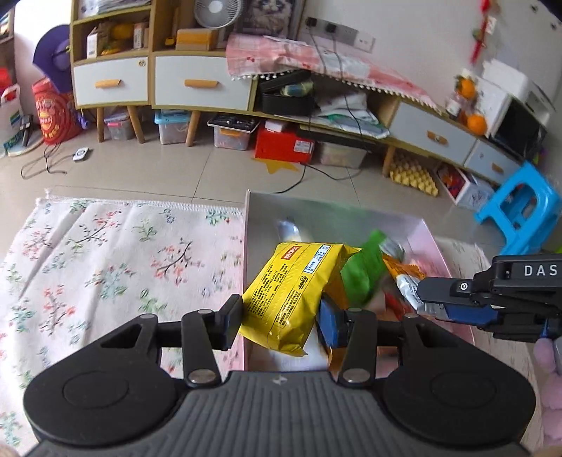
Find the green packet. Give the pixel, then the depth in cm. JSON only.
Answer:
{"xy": [365, 270], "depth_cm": 23.9}

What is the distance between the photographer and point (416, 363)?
0.197ft

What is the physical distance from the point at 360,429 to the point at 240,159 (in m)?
1.009

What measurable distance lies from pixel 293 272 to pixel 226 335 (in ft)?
0.188

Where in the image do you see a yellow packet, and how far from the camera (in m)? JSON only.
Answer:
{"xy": [288, 291], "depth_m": 0.136}

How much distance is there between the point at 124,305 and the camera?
208 mm

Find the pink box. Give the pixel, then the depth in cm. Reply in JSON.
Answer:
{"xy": [430, 239], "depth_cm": 30.8}

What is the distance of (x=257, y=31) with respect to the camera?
0.806 metres

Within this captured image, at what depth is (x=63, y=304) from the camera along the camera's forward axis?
18.8 centimetres

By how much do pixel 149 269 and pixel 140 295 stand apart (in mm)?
31

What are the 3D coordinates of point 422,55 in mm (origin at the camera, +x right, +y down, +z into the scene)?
(661, -844, 844)

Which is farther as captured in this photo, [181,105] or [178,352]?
[181,105]

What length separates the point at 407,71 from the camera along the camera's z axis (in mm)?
918

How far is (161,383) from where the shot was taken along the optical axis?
2.08 inches

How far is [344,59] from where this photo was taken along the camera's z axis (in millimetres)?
753

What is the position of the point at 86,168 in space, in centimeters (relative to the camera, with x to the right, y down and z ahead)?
(-74.3, -27.1, 78.6)

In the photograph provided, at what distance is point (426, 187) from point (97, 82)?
4.924ft

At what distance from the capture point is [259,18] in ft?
2.503

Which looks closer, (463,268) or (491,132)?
(463,268)

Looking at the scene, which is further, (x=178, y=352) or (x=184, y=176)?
(x=184, y=176)
